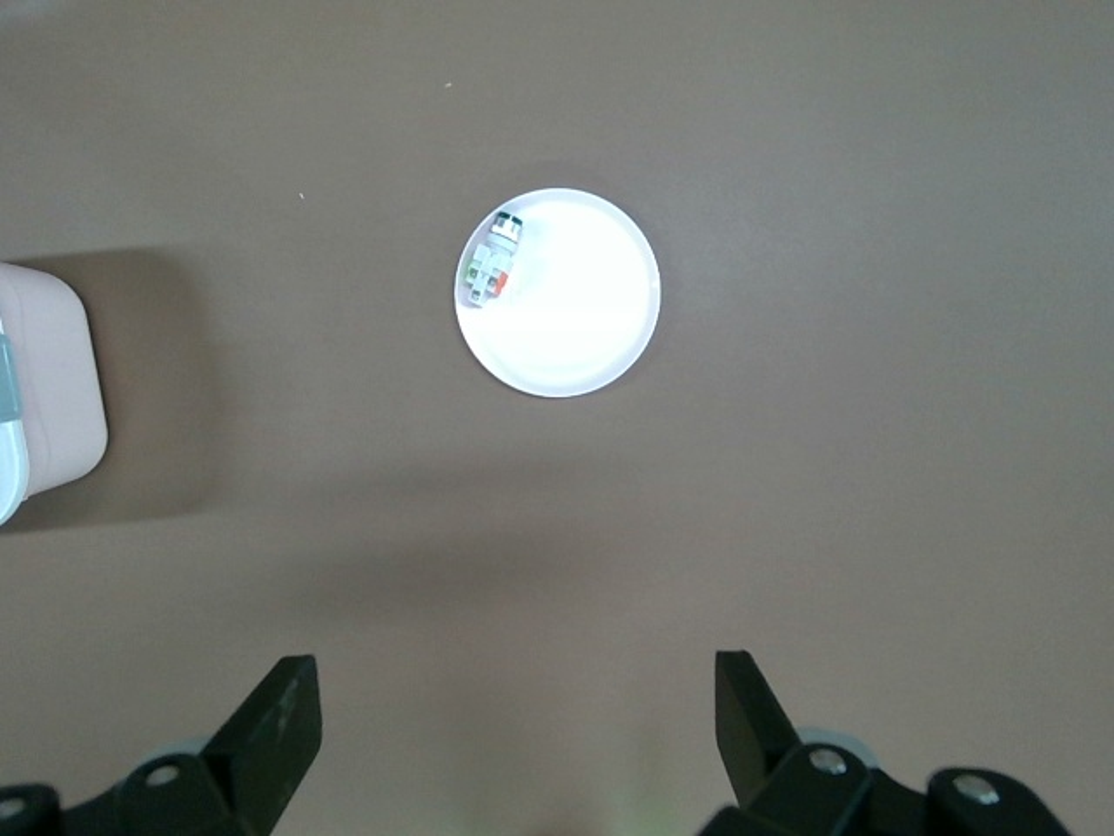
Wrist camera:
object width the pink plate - 0.185 m
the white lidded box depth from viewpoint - 0.540 m
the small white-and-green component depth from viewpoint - 0.583 m
